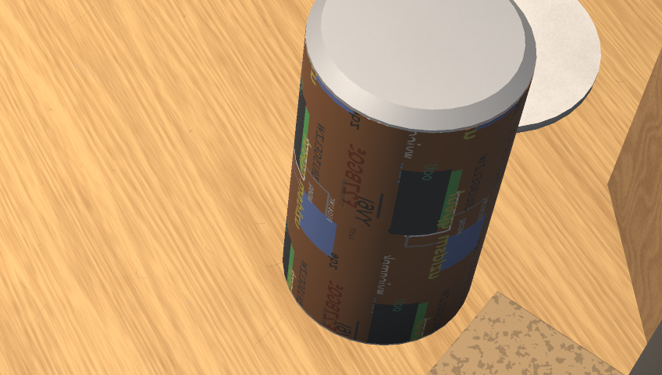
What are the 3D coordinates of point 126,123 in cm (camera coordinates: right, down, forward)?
(-7.6, -2.4, 53.0)

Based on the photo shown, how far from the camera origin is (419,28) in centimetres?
40.3

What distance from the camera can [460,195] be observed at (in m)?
0.416

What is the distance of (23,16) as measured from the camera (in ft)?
1.829

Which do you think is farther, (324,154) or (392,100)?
(324,154)

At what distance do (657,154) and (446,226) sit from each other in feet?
0.304

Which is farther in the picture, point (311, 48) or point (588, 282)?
point (588, 282)

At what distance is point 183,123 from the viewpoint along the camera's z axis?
1.746 ft

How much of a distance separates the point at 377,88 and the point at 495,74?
0.034 meters

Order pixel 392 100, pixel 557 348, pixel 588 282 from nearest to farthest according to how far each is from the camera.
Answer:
pixel 392 100
pixel 557 348
pixel 588 282

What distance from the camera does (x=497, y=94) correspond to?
1.285 feet

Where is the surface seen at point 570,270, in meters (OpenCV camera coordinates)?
(0.085, 0.029, 0.507)

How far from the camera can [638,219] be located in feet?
1.632

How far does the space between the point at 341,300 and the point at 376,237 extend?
4.1 cm

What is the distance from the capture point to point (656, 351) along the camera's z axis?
6.71 inches

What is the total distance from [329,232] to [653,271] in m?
0.119

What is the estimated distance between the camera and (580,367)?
45.8 centimetres

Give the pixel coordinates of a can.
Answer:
(400,158)
